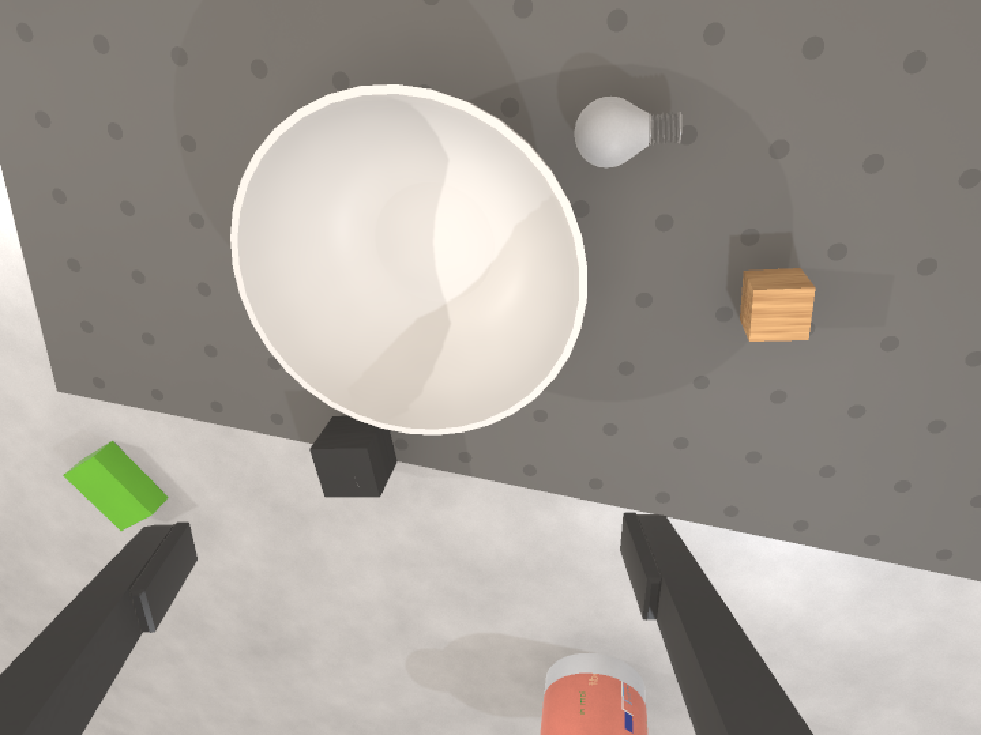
Q: Want to know: the bulb or the block located at [116, 486], nearer the gripper tips?
A: The bulb
Q: Say whether the arm needs to shift left or right to align with the bowl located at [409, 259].
A: Left
Q: Tell me whether the cube located at [777, 305] is left or right of the end effector.
A: Right
Q: How much reach is still needed along the approach axis to get level with the bowl, in meters?
A: 0.221 m
Q: How far am I from pixel [361, 380], measured at the fingertips, in meters?
A: 0.212 m
Q: Which direction and how far sideways to align the fingertips with the block located at [353, 459], in meters?
A: Left: 0.053 m
